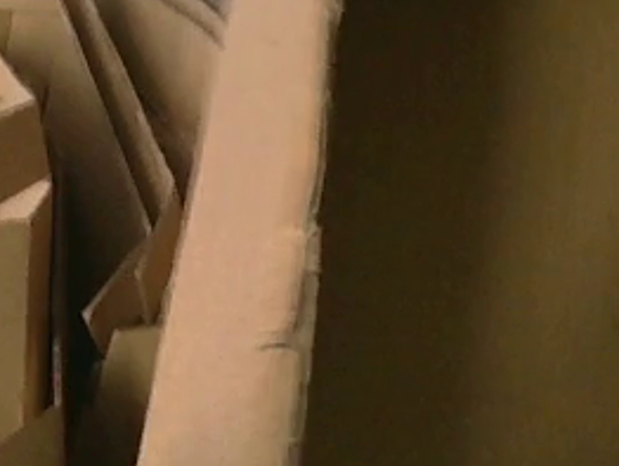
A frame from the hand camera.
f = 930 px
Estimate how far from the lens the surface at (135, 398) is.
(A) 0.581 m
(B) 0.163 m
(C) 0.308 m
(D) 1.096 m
(C)
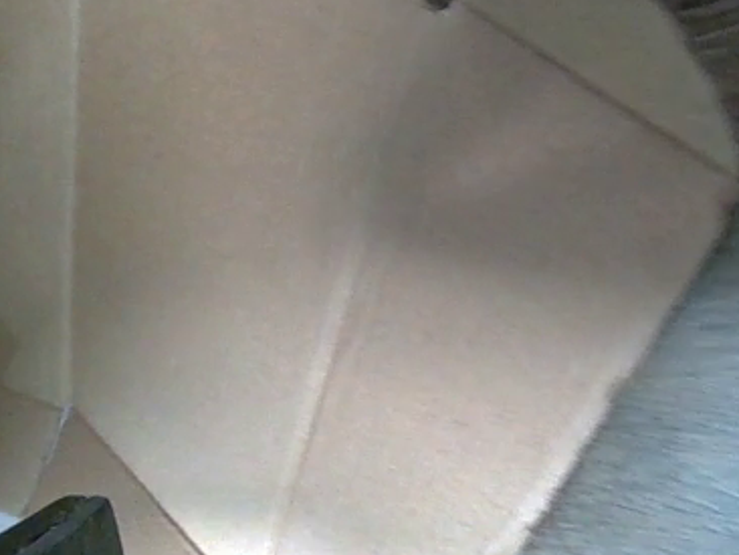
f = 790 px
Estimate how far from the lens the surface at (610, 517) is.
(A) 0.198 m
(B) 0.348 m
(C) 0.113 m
(C)
